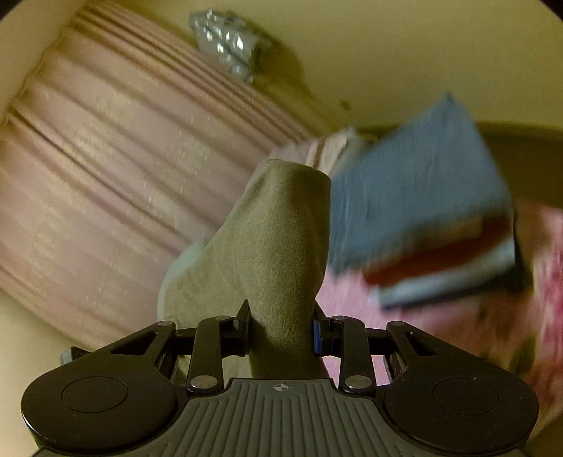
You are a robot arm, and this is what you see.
1. With the spot at pixel 439,190 as zero, what's the depth of the spot at pixel 110,326 (feet)? Return JSON.
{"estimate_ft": 4.9}
2. Find the difference in distance from the camera, the spot at pixel 170,72 versus the spot at pixel 285,19. Measure in feet. Return JSON.
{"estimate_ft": 0.8}
3. Let me know the depth of the silvery crinkled bag at pixel 228,38. Measure in feet. Return JSON.
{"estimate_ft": 4.3}
4. Camera-to-spot at pixel 205,168 range (feet)? Return JSON.
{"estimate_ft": 5.9}
5. Estimate the camera's range to the spot at pixel 104,129. Measure in feet. Return JSON.
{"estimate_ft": 4.7}
